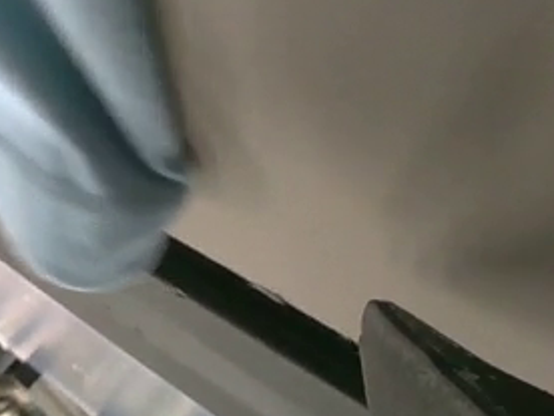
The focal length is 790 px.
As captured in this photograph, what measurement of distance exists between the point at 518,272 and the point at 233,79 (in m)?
0.059

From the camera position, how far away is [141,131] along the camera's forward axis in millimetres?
165

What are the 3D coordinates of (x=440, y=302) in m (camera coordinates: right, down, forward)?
(0.032, 0.019, 0.161)

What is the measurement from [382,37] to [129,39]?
5.4cm

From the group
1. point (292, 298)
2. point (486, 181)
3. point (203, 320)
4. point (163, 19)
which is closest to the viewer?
point (486, 181)

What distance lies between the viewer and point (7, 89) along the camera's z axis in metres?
0.159

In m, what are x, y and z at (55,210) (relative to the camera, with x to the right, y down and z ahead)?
(-0.049, 0.000, 0.171)

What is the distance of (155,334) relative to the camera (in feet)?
1.089

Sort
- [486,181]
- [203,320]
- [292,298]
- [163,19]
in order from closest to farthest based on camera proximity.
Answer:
[486,181] → [163,19] → [292,298] → [203,320]

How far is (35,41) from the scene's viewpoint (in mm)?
153

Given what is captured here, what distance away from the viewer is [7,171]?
0.176m

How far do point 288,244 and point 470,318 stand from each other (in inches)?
1.88

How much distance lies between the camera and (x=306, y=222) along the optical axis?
171mm

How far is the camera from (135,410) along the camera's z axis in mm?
547

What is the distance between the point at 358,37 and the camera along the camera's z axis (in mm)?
114

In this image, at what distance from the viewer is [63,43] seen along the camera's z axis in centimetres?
15.4

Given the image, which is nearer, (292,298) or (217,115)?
(217,115)

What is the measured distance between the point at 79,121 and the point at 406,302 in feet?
0.258

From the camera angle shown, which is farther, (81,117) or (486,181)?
(81,117)

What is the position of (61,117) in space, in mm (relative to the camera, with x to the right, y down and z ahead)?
(-45, -19, 160)

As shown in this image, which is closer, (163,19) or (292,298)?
(163,19)

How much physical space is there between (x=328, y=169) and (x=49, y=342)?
0.472 metres

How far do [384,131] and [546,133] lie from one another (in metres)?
0.029
